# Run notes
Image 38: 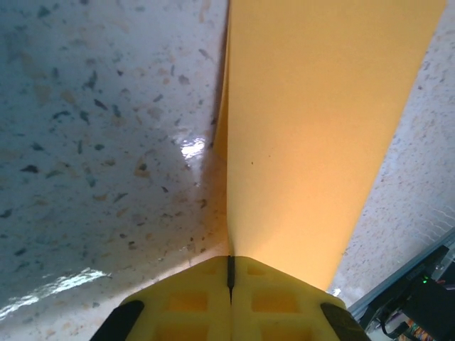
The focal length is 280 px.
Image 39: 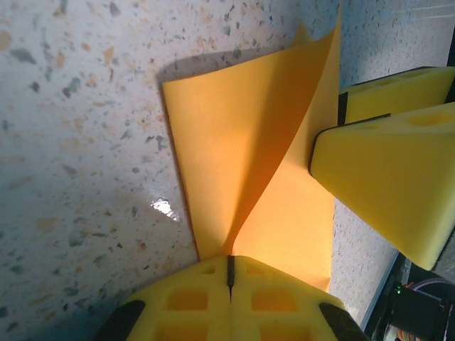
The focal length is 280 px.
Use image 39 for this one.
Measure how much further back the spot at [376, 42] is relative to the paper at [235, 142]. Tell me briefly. 93 mm more distance.
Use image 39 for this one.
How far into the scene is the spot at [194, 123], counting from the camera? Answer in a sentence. It's 71 mm away.
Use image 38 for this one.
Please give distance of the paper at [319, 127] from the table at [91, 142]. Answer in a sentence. I'd say 75 mm.
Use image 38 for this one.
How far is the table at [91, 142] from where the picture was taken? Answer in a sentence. I'd estimate 59 mm.
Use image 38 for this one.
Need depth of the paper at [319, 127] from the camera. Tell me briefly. About 100 mm from the camera.
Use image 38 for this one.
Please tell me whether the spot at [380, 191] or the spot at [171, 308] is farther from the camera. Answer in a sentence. The spot at [380, 191] sits farther back.
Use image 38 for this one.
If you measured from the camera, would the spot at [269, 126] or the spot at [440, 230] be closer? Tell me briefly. Closer: the spot at [269, 126]
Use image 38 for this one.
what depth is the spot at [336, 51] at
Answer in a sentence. I'd estimate 87 mm.
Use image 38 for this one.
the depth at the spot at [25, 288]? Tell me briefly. Estimated at 67 mm.
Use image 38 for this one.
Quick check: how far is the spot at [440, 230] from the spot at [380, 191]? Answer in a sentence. That's roughly 273 mm.
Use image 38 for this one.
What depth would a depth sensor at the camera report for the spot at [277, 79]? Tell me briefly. Close to 79 mm.
